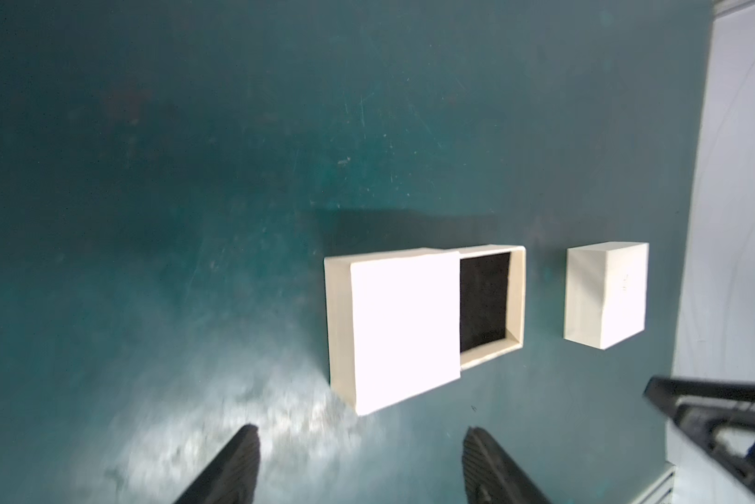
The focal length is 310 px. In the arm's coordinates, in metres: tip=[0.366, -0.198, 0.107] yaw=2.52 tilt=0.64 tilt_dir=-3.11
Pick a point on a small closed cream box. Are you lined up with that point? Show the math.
Small closed cream box: at (606, 295)
Going straight down, the gripper lands at: (277, 351)
Gap right in the image ≈ 0.300 m
Gap up in the image ≈ 0.008 m
Image right, in the arm's axes = (cos(yaw), sin(yaw)) = (cos(2.52), sin(2.52)) = (-0.813, 0.582)
Image up, in the arm's axes = (-sin(yaw), cos(yaw)) = (-0.582, -0.813)
Move = gap right × image right + gap up × image up = 0.300 × (-0.813, 0.582) + 0.008 × (-0.582, -0.813) = (-0.249, 0.168) m
Target = tip + move = (0.366, -0.198) + (-0.249, 0.168) = (0.117, -0.030) m
Length of the move = √((-0.249)² + 0.168²) = 0.300 m
Lined up (within 0.02 m)? 0.300 ≥ 0.02, so no
